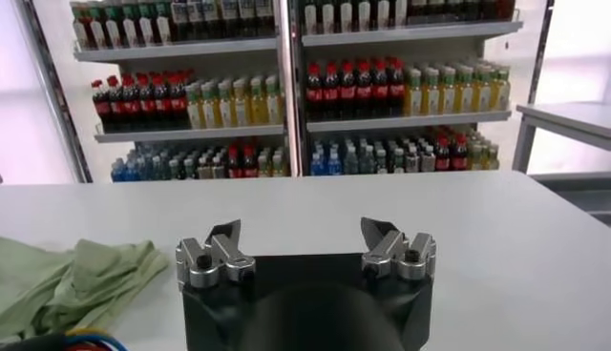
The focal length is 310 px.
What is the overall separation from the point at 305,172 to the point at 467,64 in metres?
0.87

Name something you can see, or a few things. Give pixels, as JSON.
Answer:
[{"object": "shirt", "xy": [73, 280]}]

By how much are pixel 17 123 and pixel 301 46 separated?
2004 mm

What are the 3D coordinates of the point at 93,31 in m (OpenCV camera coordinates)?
(-0.905, -0.608, 1.299)

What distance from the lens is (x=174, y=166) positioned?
147.1 cm

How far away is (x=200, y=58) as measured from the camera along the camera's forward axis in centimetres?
155.5

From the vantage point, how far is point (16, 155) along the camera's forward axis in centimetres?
207.8

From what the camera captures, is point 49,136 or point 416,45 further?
point 49,136

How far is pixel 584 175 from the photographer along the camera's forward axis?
6.828 feet

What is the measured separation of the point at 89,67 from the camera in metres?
1.88

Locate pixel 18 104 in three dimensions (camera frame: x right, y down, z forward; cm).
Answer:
(-183.3, -45.7, 196.0)

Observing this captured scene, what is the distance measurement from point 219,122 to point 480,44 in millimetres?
1325

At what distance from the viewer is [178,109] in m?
1.39

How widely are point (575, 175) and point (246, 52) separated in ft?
7.44

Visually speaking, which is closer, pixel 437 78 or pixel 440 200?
pixel 440 200

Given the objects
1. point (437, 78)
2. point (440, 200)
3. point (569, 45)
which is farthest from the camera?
point (569, 45)

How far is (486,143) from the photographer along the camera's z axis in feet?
4.57

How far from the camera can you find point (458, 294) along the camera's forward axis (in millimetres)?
324
